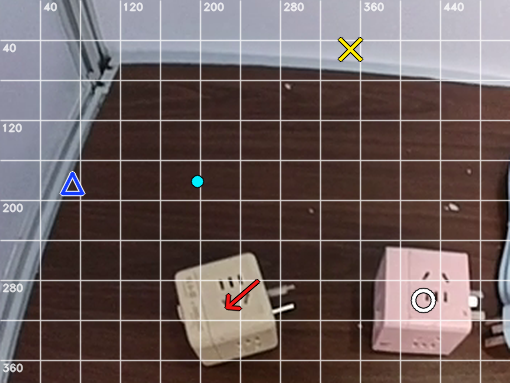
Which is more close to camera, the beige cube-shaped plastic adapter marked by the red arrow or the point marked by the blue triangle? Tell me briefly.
Going with the beige cube-shaped plastic adapter marked by the red arrow.
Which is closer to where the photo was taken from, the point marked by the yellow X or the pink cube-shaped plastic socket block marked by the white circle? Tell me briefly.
I'd say the pink cube-shaped plastic socket block marked by the white circle.
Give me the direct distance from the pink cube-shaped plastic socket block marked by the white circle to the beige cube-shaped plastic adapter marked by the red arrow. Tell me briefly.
Just about 12.8 cm.
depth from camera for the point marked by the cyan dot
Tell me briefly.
Maybe 44.0 cm.
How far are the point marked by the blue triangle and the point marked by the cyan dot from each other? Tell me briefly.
It's about 12.6 cm.
